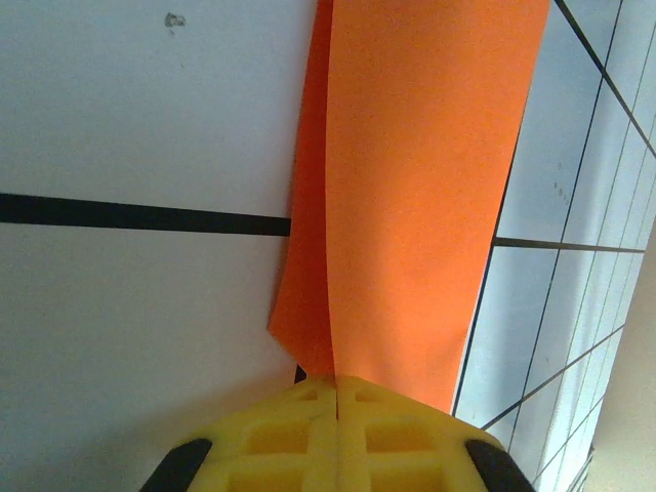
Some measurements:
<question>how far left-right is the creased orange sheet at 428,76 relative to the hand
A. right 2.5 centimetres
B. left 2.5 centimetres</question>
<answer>A.</answer>
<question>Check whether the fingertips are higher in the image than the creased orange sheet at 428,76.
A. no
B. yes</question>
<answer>A.</answer>
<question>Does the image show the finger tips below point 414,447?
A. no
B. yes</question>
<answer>A.</answer>
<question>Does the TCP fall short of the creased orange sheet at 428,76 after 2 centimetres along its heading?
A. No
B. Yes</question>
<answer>B.</answer>
